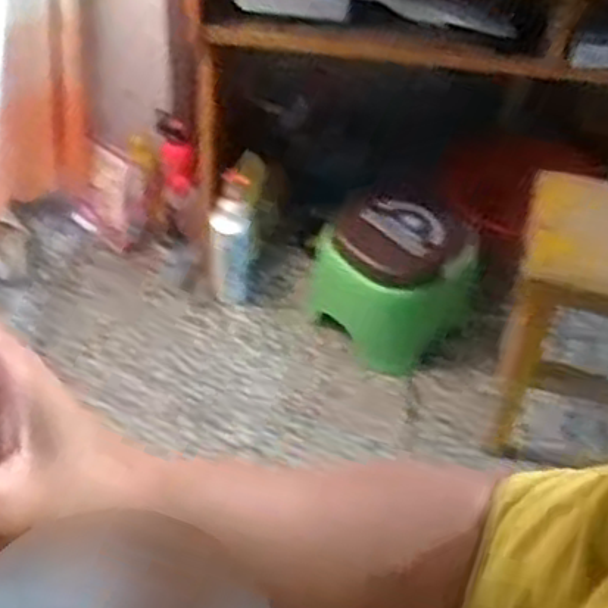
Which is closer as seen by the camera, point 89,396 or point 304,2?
point 304,2

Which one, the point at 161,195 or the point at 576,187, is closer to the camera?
the point at 576,187

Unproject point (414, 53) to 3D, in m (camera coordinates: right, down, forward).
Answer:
(0.186, -0.421, 1.630)

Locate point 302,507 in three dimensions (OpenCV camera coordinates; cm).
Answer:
(-0.1, 8.3, 39.4)

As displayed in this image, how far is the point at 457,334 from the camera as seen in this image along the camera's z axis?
1947 millimetres

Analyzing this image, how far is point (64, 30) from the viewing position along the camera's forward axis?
5.860ft

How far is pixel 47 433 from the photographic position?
1.026 feet

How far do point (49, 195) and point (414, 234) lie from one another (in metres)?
0.782

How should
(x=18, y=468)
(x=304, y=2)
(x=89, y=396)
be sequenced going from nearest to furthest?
(x=18, y=468), (x=304, y=2), (x=89, y=396)

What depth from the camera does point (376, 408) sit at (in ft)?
6.100

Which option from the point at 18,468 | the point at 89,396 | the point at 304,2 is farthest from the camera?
the point at 89,396

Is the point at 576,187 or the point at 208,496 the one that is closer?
the point at 208,496

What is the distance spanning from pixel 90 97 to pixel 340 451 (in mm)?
849

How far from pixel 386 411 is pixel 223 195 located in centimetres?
53.8

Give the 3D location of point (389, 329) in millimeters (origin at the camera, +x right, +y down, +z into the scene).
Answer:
(167, 49, 1888)

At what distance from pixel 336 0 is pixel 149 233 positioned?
65.9 centimetres

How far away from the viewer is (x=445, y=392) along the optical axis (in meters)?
1.876

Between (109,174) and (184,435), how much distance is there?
2.055ft

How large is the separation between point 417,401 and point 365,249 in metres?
0.311

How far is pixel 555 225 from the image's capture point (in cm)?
157.0

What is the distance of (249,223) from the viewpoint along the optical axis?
73.07 inches

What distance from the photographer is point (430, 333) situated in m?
1.891

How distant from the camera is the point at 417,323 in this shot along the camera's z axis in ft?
6.197
